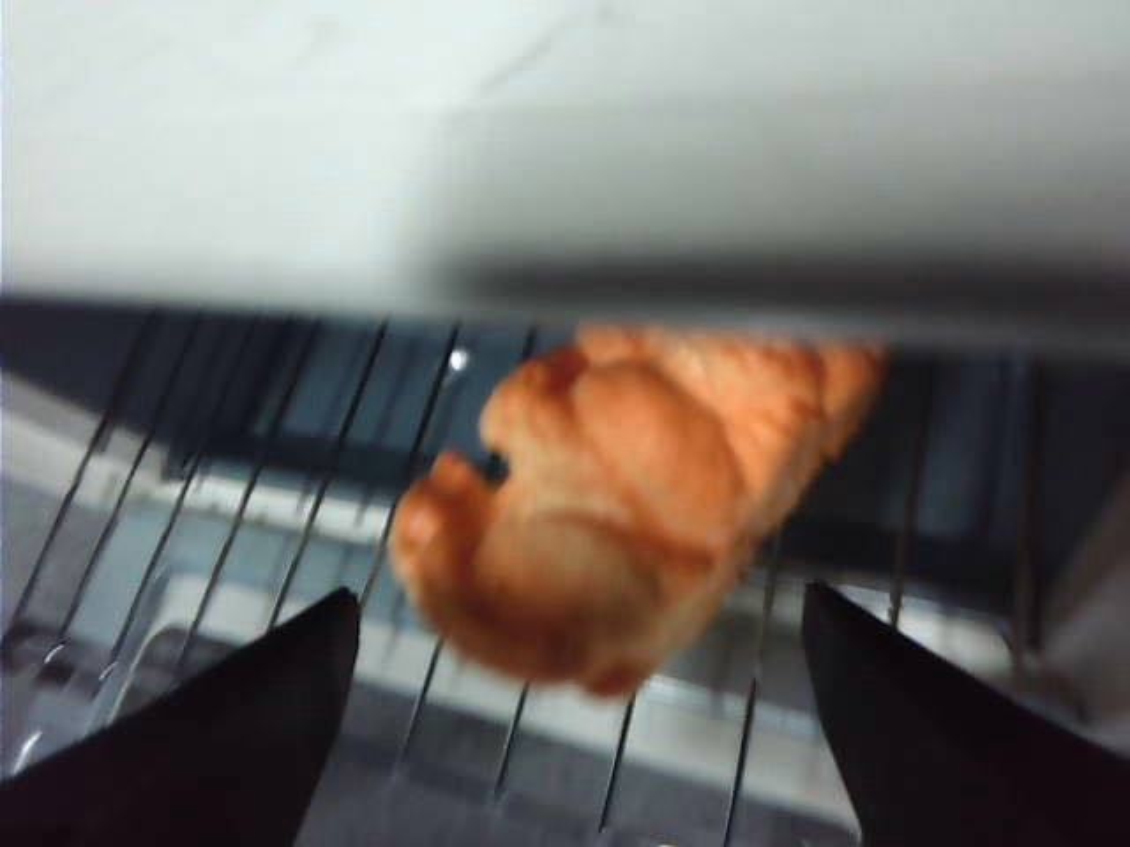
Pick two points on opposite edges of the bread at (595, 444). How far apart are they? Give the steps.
True size ≈ 5.2 cm
Edge pixels: (506, 376), (750, 563)
Size in the image = √((750 − 506)² + (563 − 376)²) = 307 px
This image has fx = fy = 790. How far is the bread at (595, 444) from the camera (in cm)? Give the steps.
Depth = focal length × true size / size in the image = 790 × 5.2 / 307 = 13.4 cm
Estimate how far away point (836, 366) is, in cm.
12.8
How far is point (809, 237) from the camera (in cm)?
8.1
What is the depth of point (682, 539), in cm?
12.3
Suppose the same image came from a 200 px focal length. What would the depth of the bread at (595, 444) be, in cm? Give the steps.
Depth = focal length × true size / size in the image = 200 × 5.2 / 307 = 3.4 cm
